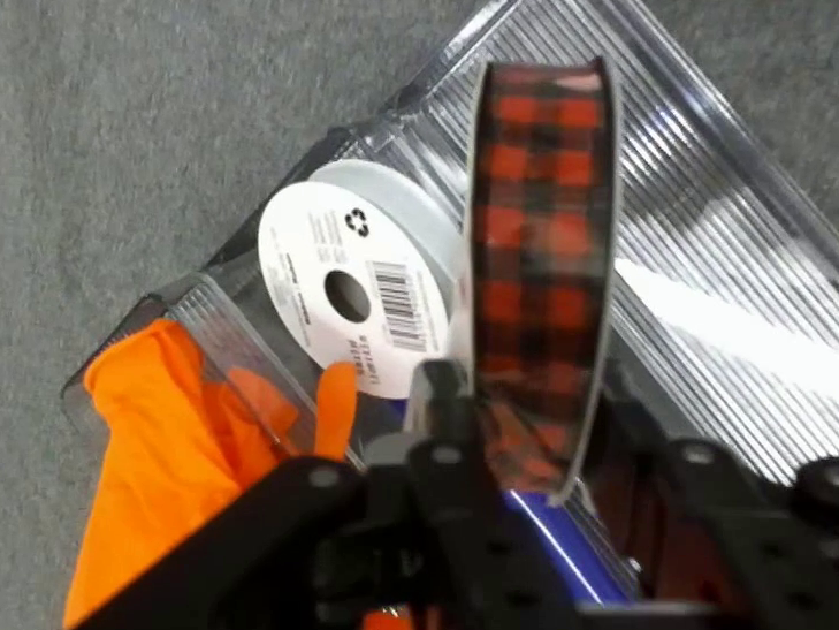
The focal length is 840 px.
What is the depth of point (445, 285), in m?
0.254
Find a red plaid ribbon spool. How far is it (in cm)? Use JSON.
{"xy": [543, 194], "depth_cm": 14.5}
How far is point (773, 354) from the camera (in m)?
0.293
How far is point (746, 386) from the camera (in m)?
0.299
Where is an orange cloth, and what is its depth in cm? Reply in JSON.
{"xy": [191, 453], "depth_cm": 25.7}
